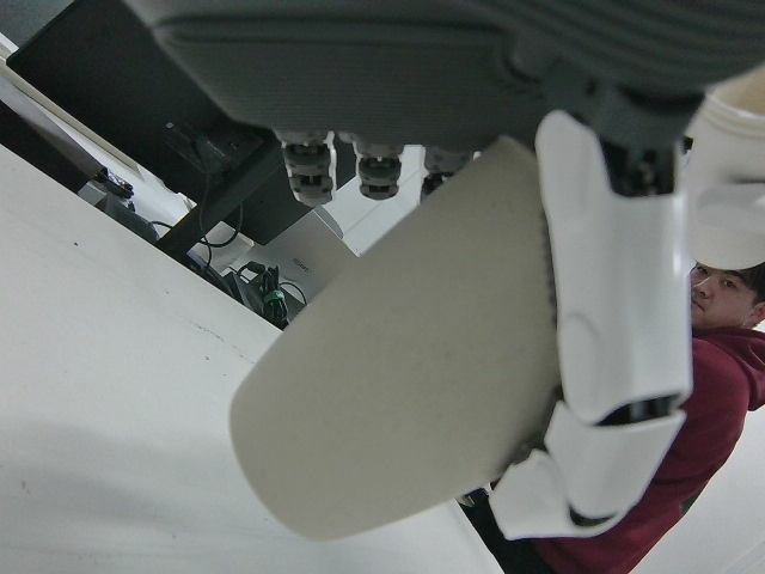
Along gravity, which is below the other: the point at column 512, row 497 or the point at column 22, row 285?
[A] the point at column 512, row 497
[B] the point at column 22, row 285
B
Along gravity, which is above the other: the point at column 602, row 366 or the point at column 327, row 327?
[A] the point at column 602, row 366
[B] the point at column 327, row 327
A
